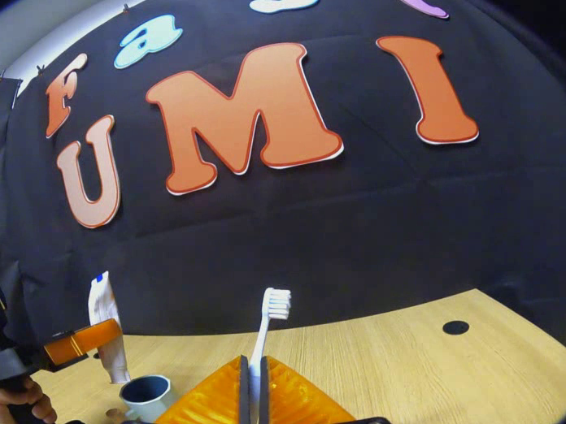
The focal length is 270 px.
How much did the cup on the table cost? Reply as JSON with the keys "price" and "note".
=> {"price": null, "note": "I can't tell what the cup cost from the photo."}
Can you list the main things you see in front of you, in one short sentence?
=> I see a toothbrush, a cup, a white tube, a wooden table, orange gripper fingers, part of a person's hand and a dark backdrop with colourful letters.
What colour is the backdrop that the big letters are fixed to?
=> Black or very dark navy.
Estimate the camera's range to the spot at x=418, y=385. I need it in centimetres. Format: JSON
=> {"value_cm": 23.3}
